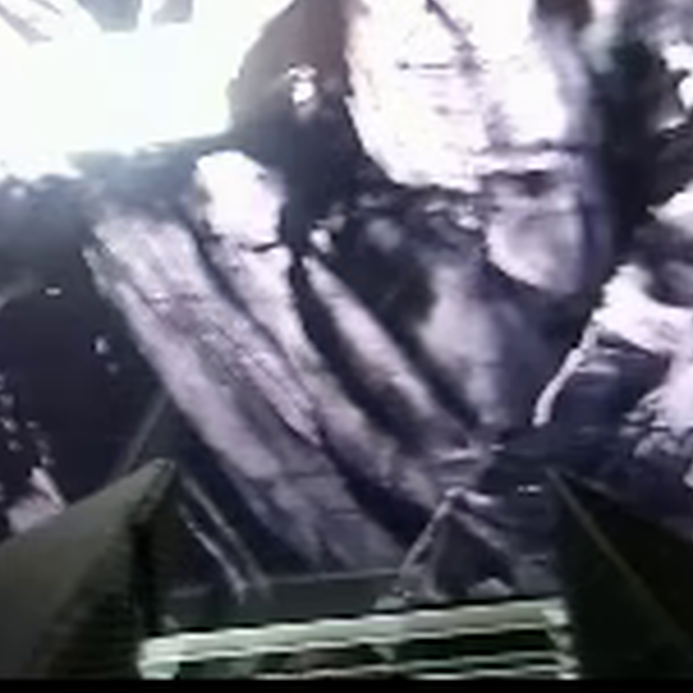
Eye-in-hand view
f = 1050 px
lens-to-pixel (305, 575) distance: 42 cm
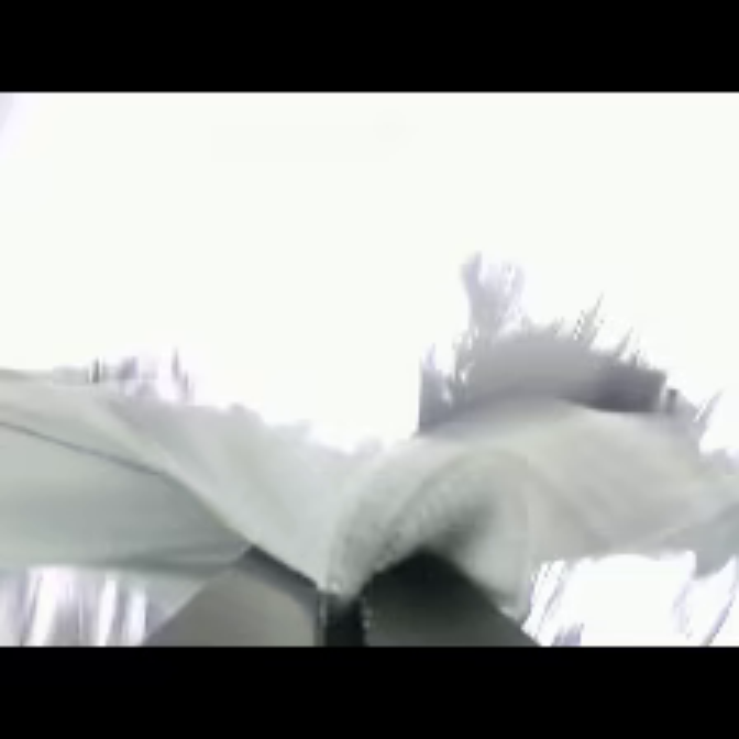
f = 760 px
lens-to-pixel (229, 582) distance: 11 cm
